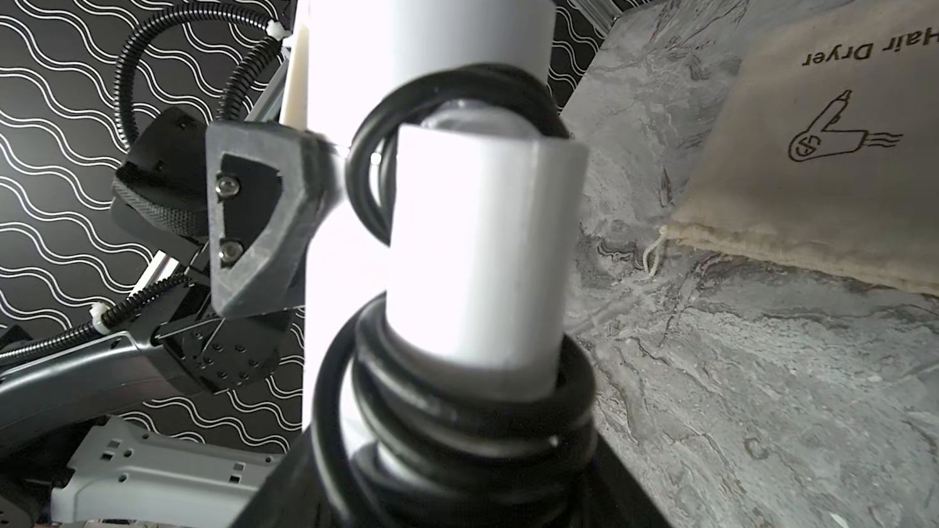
Forward gap along the tool axis between gripper tips and the beige pouch @ (880, 127), in millimetres? Reply in plain English. Answer: 239 mm more.
Looking down from my wrist, is the beige pouch @ (880, 127) off to my left? Yes or no? Answer: No.
